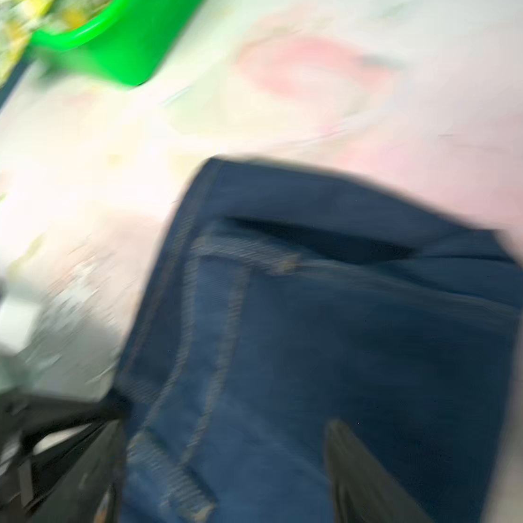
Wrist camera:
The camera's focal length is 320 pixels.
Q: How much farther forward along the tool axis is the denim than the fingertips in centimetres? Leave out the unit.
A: 7.9
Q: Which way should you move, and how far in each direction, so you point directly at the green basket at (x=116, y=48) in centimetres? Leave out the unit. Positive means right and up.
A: -11.1, 11.7
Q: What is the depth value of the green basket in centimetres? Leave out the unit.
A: 34.3
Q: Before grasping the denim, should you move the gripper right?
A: Yes
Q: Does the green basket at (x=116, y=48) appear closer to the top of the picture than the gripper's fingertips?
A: Yes
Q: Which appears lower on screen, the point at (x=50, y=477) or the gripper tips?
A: The point at (x=50, y=477)
